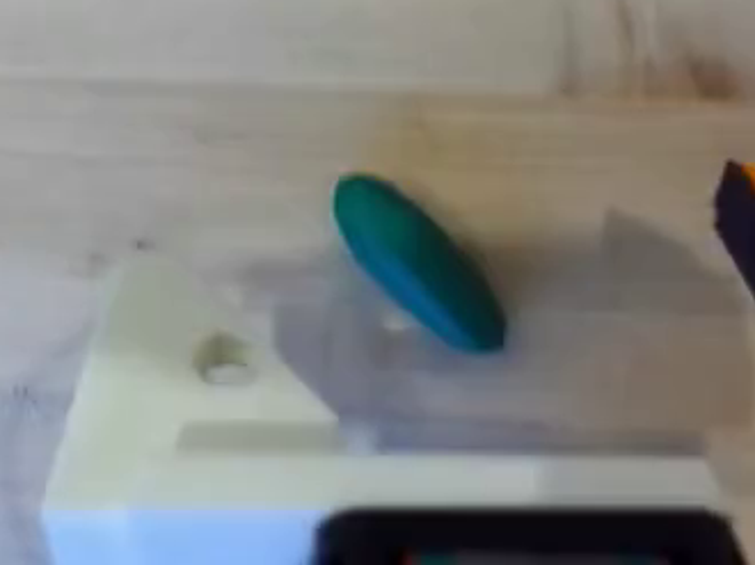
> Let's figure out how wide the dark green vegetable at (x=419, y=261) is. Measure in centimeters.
3.6 cm
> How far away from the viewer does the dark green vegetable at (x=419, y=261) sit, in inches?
12.6 in
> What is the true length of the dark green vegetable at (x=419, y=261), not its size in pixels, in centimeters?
9.2 cm
